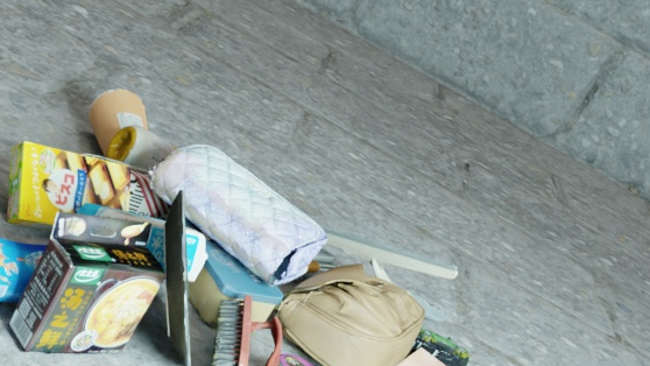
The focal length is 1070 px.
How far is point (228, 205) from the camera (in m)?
1.192
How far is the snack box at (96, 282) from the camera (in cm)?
98.5
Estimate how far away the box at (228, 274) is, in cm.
122.8
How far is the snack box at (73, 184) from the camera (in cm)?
118.6
